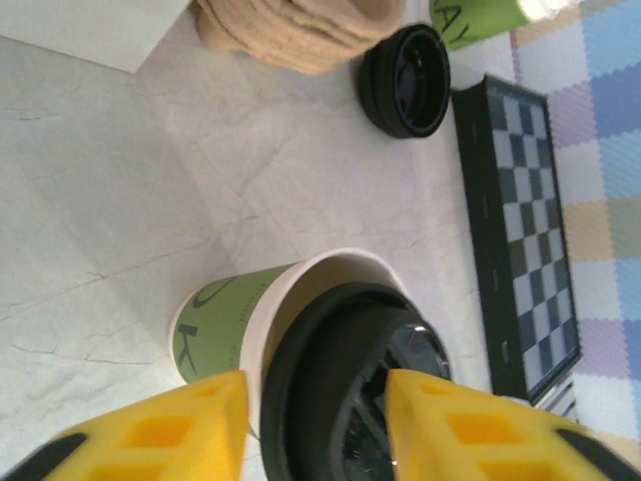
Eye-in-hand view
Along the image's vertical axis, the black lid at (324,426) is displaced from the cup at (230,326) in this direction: down.
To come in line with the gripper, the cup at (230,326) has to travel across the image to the right.
